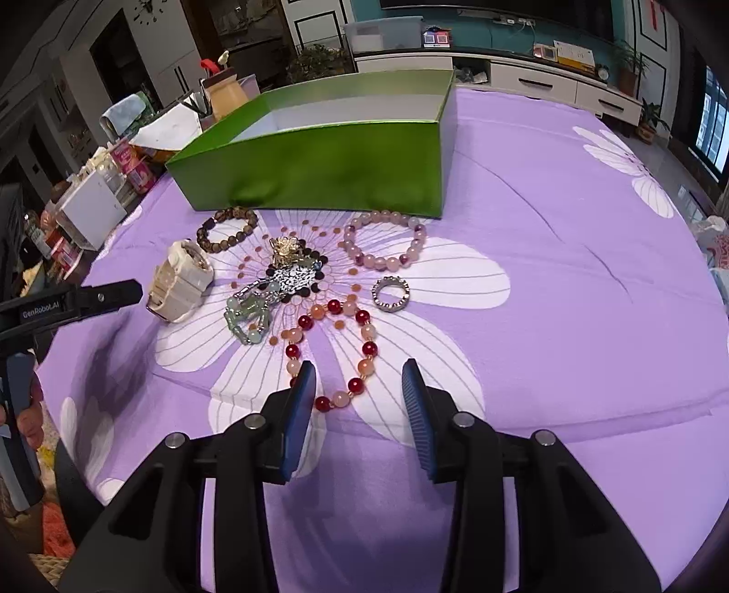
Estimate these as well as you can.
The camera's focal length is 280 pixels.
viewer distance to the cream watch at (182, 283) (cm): 16.8
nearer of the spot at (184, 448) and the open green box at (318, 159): spot at (184, 448)
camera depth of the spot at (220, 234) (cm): 23.6
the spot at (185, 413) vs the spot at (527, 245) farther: spot at (527, 245)
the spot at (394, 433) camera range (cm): 11.8
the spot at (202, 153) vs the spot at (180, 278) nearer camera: spot at (180, 278)
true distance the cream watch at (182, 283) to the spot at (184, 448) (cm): 14.1
